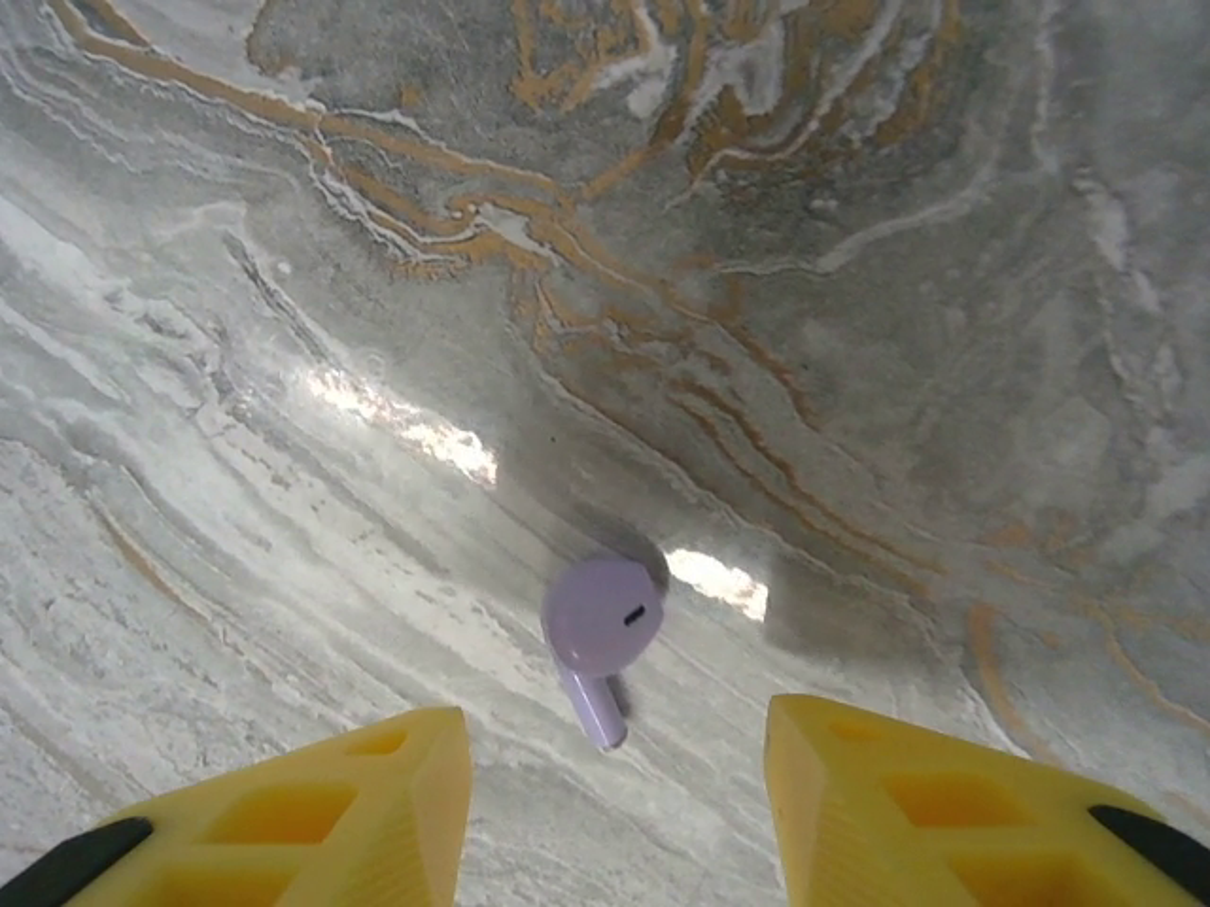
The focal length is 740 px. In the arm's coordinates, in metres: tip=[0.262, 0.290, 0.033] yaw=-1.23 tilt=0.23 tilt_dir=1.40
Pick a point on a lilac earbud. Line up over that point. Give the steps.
Lilac earbud: at (602, 613)
Where the gripper would land: (633, 676)
Error right in the picture ≈ -0.004 m
Error up in the picture ≈ 0.009 m
Picture right, in the arm's axes = (cos(yaw), sin(yaw)) = (cos(-1.23), sin(-1.23)) = (0.334, -0.942)
Picture up, in the arm's axes = (-sin(yaw), cos(yaw)) = (0.942, 0.334)
Move = error right × picture right + error up × picture up = -0.004 × (0.334, -0.942) + 0.009 × (0.942, 0.334) = (0.007, 0.007) m
Target = tip + move = (0.262, 0.290) + (0.007, 0.007) = (0.269, 0.297) m
Length of the move = √(0.007² + 0.007²) = 0.010 m
Lined up before moving (within 0.02 m)? 0.010 < 0.02, so yes
